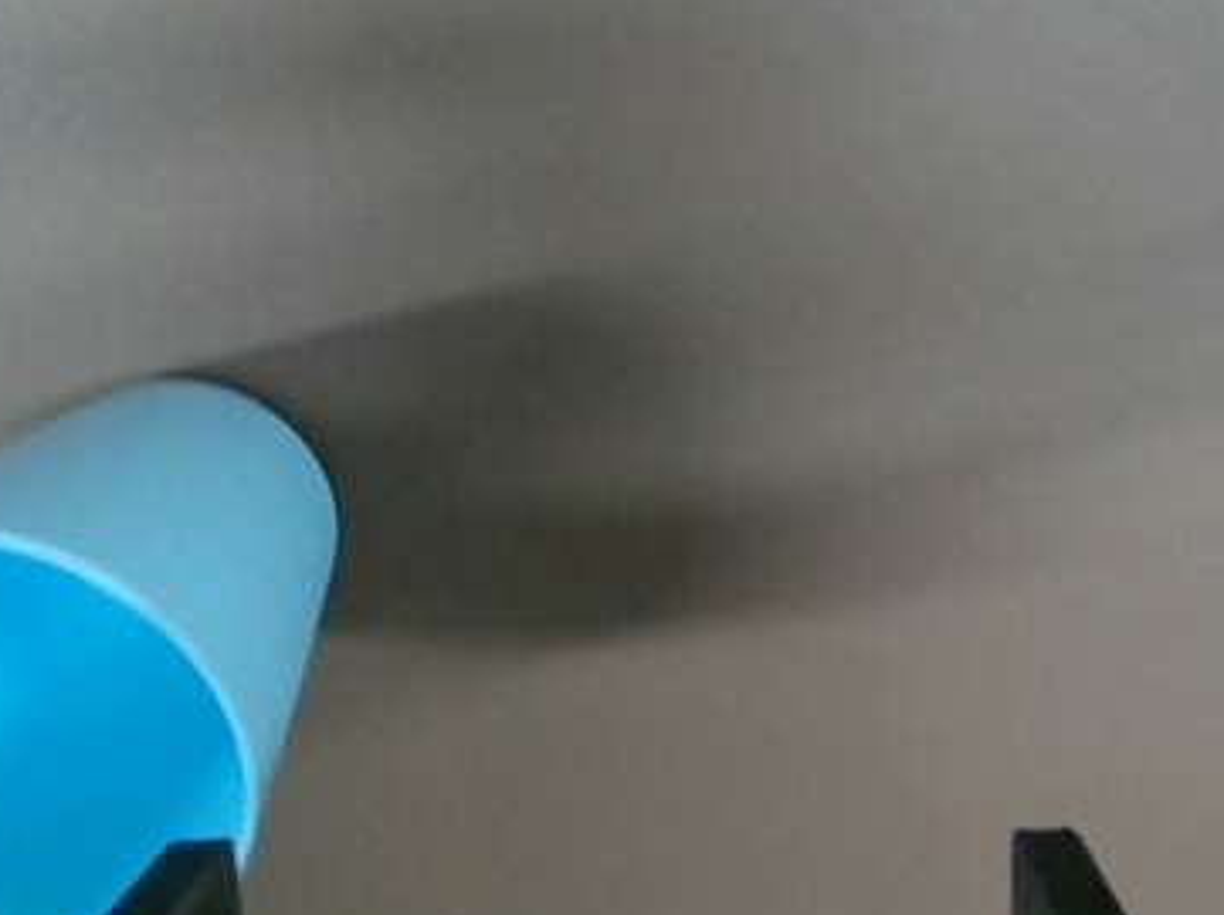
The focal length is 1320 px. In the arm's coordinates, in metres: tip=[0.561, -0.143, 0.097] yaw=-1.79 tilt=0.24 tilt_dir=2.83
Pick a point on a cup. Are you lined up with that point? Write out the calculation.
Cup: at (18, 686)
Spot straight below the gripper: (666, 500)
Gap right in the picture ~ -0.120 m
Gap up in the picture ~ -0.024 m
Picture right, in the arm's axes = (cos(yaw), sin(yaw)) = (cos(-1.79), sin(-1.79)) = (-0.217, -0.976)
Picture up, in the arm's axes = (-sin(yaw), cos(yaw)) = (0.976, -0.217)
Move = gap right * picture right + gap up * picture up = -0.120 * (-0.217, -0.976) + (-0.024) * (0.976, -0.217) = (0.003, 0.122) m
Goal = tip + move = (0.561, -0.143) + (0.003, 0.122) = (0.564, -0.021) m
Length of the move = sqrt(0.003**2 + 0.122**2) = 0.122 m
Lined up (within 0.02 m)? 0.122 >= 0.02, so no
